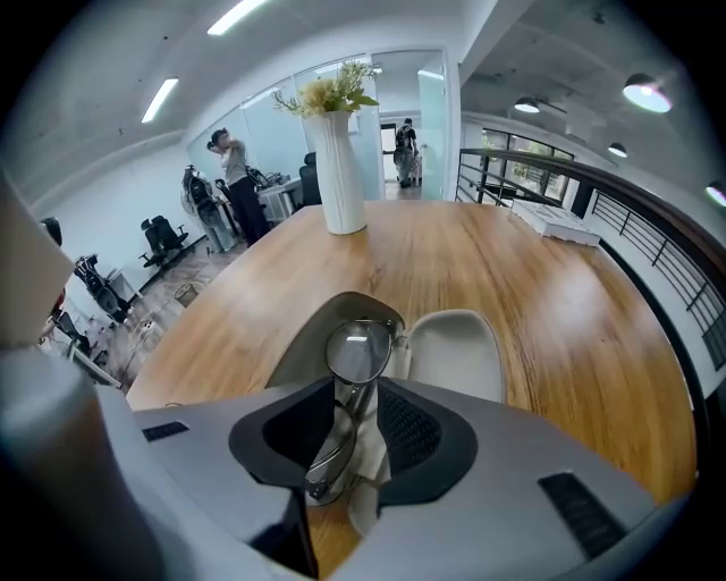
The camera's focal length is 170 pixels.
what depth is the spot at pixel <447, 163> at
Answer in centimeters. 188.7 cm.
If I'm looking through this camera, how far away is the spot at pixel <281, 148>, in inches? 85.9 in.
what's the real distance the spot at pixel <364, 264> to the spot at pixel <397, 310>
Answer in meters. 0.107 m.
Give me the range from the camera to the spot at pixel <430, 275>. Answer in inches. 9.5 in.
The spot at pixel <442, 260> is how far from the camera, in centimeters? 26.2 cm.
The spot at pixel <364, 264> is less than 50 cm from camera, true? Yes.
